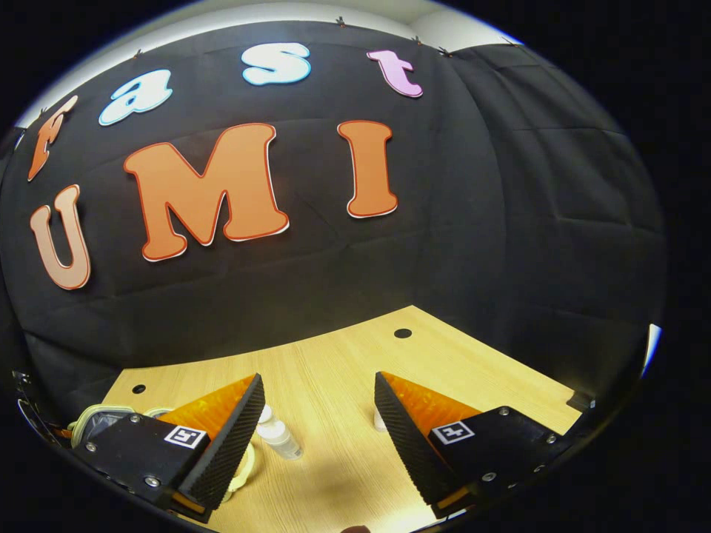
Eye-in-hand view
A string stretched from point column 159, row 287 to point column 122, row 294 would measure 0.13 m.
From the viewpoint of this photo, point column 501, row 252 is 0.76 m away.
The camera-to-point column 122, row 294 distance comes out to 0.39 m.
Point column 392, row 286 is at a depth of 0.80 m.
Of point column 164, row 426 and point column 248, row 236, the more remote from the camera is point column 248, row 236.
